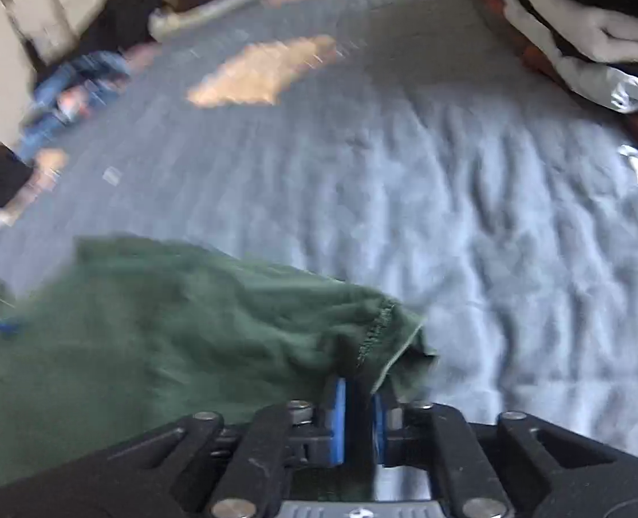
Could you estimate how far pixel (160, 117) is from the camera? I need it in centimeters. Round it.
61
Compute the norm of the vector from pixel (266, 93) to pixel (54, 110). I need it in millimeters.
735
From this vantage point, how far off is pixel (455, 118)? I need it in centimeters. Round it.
33
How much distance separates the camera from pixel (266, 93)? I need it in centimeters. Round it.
51
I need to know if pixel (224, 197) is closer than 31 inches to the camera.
yes
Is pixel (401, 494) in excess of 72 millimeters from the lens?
yes
